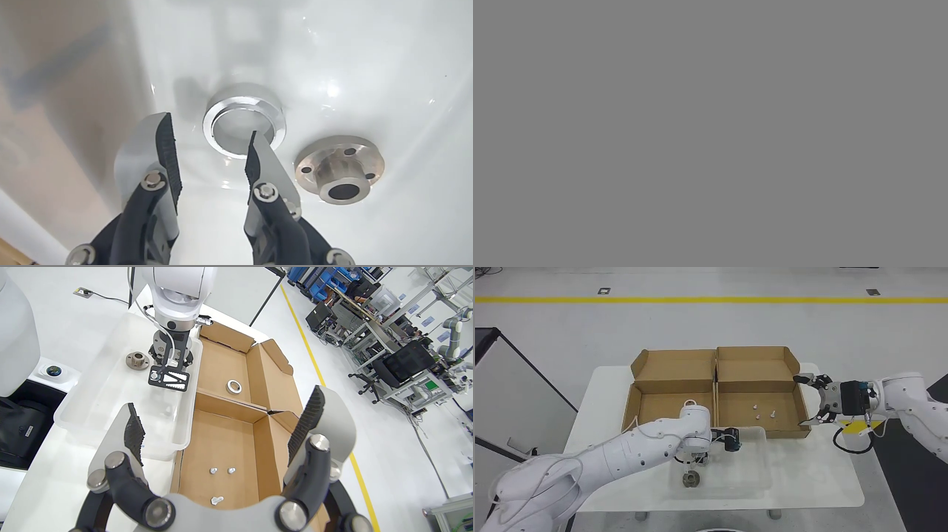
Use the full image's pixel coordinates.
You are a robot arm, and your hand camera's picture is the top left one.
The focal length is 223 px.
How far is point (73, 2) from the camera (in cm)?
7.6
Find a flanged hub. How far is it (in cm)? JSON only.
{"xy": [340, 169], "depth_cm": 13.2}
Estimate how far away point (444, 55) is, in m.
0.095
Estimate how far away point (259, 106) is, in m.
0.123
